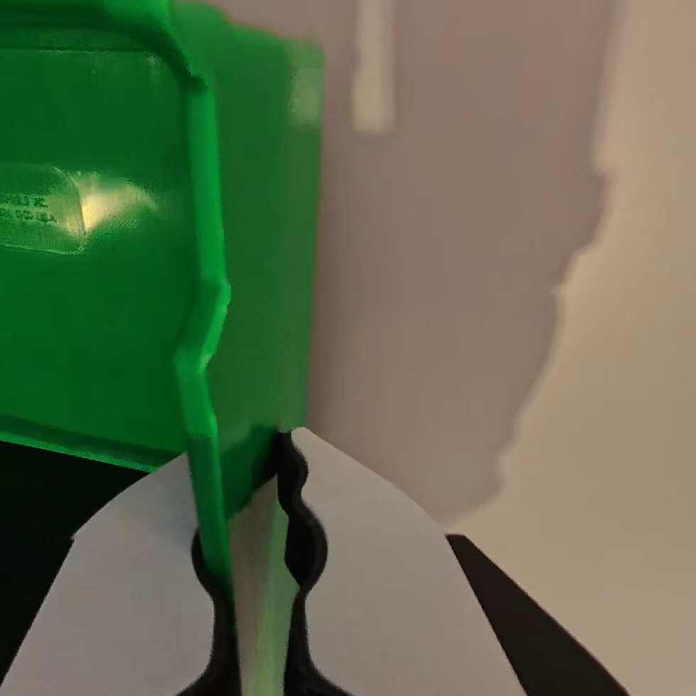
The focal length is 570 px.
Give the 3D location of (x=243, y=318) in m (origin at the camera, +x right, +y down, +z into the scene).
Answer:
(-0.017, -0.004, 0.092)

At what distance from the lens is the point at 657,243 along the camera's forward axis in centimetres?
17.0

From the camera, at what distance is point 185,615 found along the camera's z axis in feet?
0.237

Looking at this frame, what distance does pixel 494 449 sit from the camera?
199mm

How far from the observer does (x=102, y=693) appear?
5.9 centimetres

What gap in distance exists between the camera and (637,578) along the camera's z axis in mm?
208

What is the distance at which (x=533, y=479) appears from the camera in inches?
7.88

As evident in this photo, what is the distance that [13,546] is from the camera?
162 millimetres

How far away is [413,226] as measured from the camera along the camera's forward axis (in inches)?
7.02

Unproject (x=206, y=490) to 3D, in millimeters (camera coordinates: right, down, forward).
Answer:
(-23, 24, 88)

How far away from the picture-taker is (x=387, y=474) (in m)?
0.210
